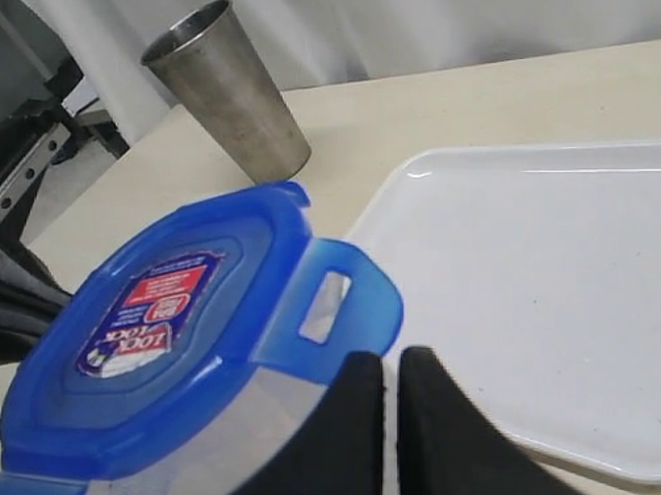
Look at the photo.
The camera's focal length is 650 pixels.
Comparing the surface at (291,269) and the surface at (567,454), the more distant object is the surface at (567,454).
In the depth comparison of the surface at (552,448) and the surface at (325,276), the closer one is the surface at (325,276).
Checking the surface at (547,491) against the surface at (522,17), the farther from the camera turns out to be the surface at (522,17).
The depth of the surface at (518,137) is 0.450 meters.
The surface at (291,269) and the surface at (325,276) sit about 0.009 meters from each other.
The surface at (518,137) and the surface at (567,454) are 0.252 meters apart.
